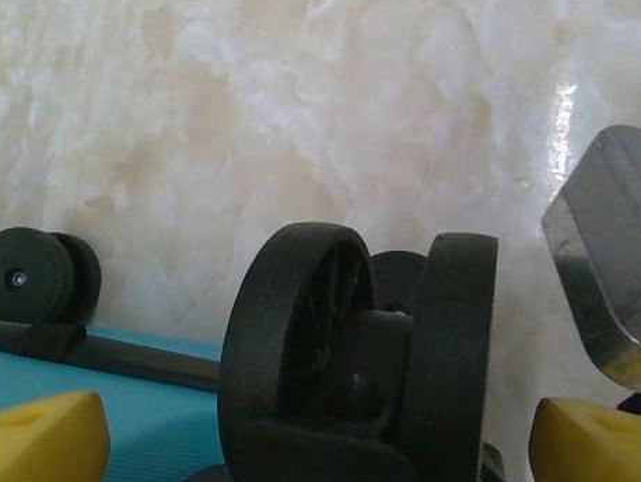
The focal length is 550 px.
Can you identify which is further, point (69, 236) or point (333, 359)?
point (69, 236)

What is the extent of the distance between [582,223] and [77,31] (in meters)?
0.352

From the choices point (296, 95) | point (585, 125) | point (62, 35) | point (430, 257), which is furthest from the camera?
point (62, 35)

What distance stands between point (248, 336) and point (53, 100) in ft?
1.067

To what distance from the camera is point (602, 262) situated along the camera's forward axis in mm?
87

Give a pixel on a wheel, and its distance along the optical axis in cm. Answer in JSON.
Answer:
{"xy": [451, 372], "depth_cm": 8.4}

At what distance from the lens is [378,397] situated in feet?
0.302

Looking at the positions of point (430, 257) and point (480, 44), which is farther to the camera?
point (480, 44)

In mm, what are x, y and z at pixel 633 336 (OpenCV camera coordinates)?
(44, 13, 78)

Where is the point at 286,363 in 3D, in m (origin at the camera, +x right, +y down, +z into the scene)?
(-0.006, 0.020, 0.090)

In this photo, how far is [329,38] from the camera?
29.3 centimetres

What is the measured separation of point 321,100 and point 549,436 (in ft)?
0.761

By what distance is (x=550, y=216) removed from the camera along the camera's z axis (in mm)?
106

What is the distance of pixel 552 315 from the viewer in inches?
9.83

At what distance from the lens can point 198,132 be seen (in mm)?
315

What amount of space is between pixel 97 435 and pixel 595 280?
0.280 feet

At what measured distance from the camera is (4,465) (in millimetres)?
67

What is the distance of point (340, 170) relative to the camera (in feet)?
0.939
